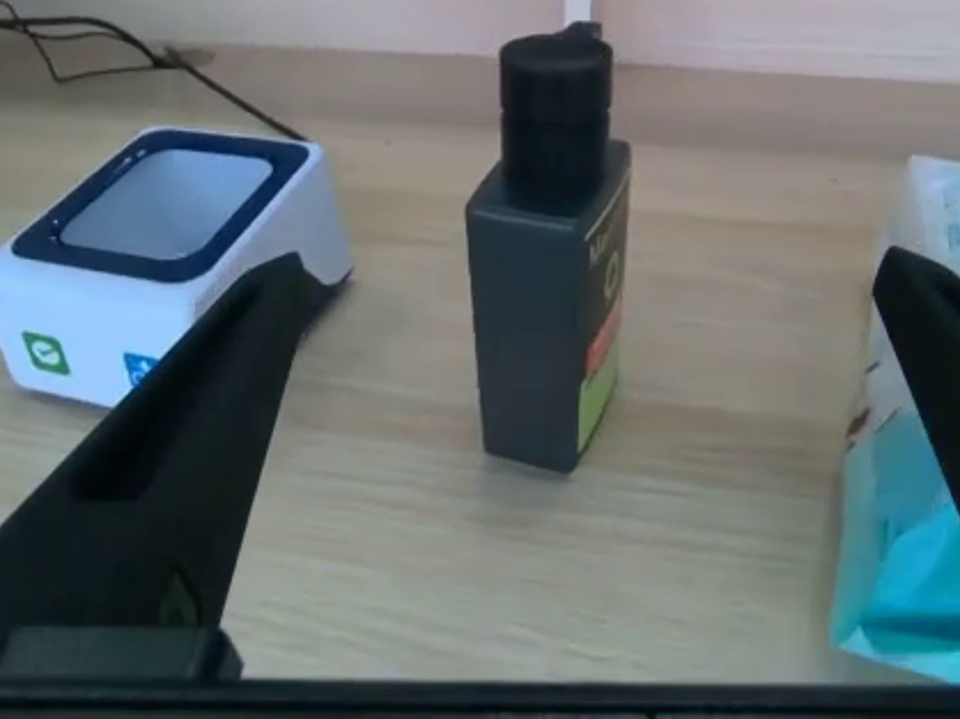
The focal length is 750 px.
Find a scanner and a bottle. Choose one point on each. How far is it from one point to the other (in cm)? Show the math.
Scanner: pixel (155, 258), depth ≈ 26.8 cm
Bottle: pixel (550, 285), depth ≈ 21.3 cm
Difference in the image plane ≈ 14.1 cm
Depth difference = 26.8 - 21.3 = 5.5 cm
Straight-line distance = √(difference in the image plane² + depth difference²) = √(14.1² + 5.5²) = 15.1 cm
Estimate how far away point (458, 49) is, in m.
0.594
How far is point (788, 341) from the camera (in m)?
0.317
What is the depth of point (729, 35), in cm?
55.2
